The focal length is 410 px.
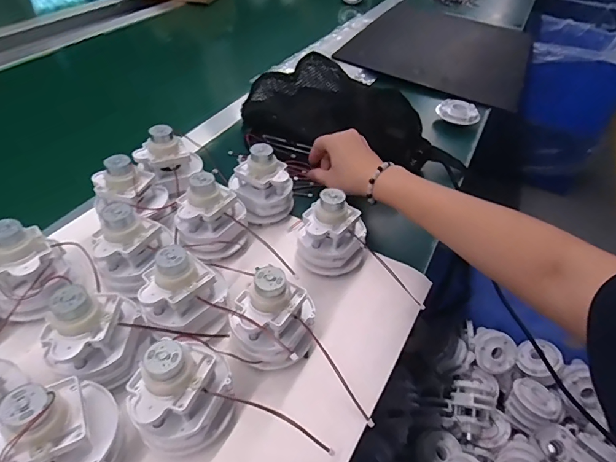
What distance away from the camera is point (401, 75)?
748 millimetres

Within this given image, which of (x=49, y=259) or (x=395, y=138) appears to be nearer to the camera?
(x=49, y=259)

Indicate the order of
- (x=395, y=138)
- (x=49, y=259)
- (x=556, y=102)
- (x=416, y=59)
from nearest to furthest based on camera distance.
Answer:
(x=49, y=259), (x=395, y=138), (x=416, y=59), (x=556, y=102)

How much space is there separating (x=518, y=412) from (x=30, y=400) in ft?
2.10

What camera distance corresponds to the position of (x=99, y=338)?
0.30m

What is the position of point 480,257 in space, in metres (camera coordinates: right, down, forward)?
(0.155, 0.024, 0.358)

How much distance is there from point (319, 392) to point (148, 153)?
1.021ft

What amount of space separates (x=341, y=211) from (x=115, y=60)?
1.23 metres

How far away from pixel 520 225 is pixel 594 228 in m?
1.86

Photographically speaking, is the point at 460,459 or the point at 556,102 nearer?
the point at 460,459

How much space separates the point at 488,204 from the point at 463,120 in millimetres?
332

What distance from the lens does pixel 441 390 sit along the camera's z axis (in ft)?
2.12

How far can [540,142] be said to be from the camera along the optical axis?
1.71m

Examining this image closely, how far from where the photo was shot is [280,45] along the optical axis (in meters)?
2.34

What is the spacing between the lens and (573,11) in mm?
2009

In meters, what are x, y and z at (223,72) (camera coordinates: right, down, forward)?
(-0.314, -0.597, 1.567)

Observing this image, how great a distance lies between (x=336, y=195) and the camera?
15.18 inches

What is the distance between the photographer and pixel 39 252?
356 millimetres

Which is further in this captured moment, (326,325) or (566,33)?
(566,33)

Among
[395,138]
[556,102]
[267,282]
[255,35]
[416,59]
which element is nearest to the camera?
[267,282]

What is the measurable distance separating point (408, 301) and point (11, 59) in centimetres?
111.2

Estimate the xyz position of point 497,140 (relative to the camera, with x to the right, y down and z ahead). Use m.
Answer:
(0.819, -0.389, 1.724)

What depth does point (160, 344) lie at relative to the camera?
10.58 inches
